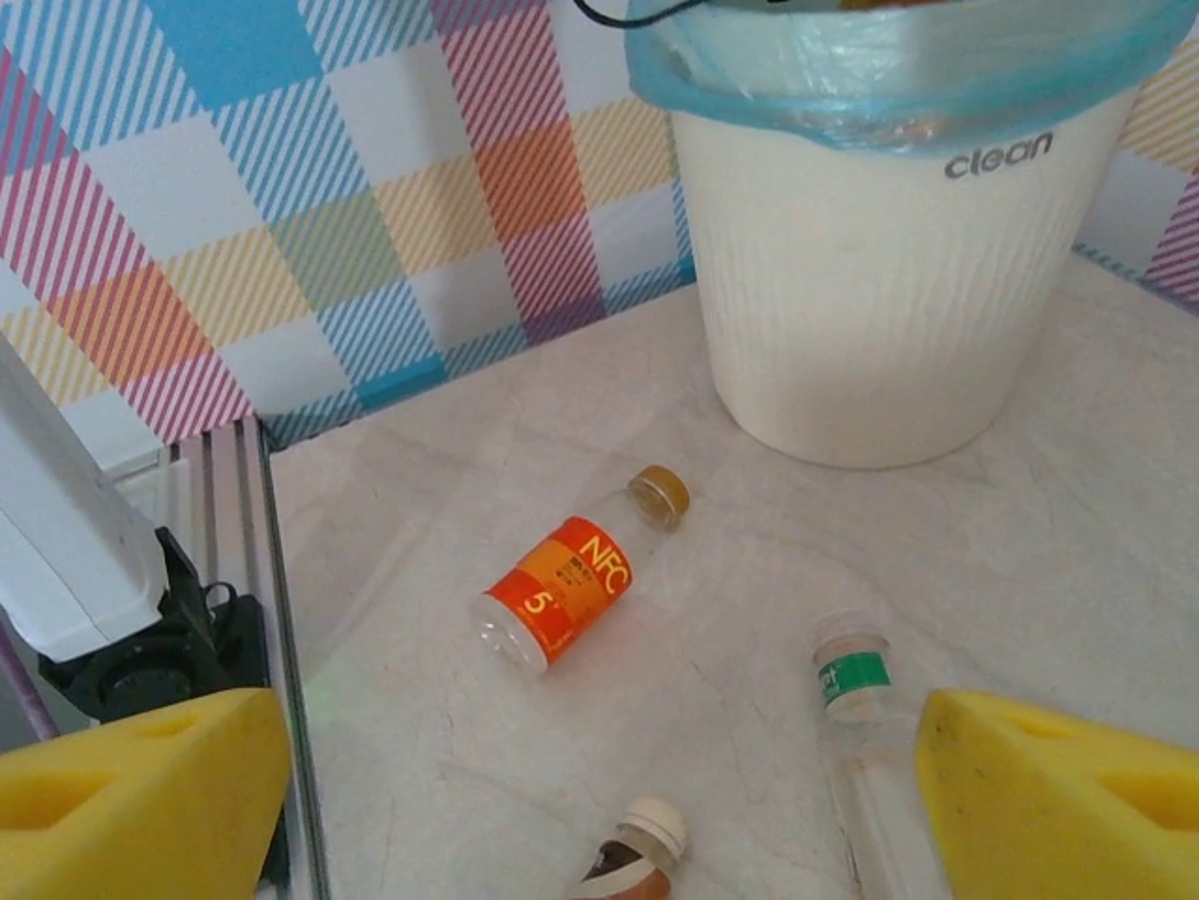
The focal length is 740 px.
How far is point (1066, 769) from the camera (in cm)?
6.8
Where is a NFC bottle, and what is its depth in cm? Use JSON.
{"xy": [562, 591], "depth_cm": 41.9}
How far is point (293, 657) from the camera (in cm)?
48.9
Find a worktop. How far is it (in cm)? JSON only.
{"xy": [1050, 563], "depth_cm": 44.1}
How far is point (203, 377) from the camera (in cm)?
63.7
